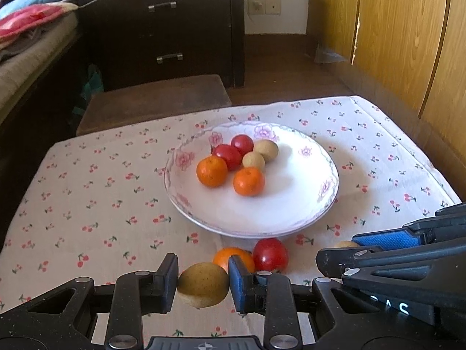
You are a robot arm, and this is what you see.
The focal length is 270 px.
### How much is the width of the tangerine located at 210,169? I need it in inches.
1.3 in

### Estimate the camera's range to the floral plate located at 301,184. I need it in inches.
11.6 in

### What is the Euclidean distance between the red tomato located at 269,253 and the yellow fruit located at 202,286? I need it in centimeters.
10.0 cm

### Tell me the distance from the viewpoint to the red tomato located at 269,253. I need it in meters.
0.220 m

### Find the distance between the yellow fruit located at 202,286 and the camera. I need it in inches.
5.4 in

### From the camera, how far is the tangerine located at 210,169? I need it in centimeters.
28.9 cm

